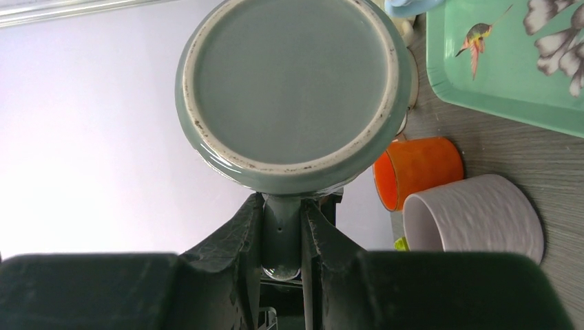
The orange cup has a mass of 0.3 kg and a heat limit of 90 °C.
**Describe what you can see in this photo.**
Dark gripper fingers hold a grey-green, rounded piece of dishware in front of the camera. Beside it, a wooden-looking surface holds several items, including cups and a green tray with a printed design. A large, plain pale area fills much of the other side.

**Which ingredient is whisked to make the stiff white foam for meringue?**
Egg whites

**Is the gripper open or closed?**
Closed on an object

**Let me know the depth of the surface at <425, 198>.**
28.2 cm.

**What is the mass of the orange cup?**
The orange cup has a mass of 0.3 kg.

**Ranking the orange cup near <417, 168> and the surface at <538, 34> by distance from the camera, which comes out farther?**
The orange cup near <417, 168>.

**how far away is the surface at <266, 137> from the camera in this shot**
12.0 cm.

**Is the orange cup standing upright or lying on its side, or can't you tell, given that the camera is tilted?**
The camera's tilt makes it hard to tell for sure.

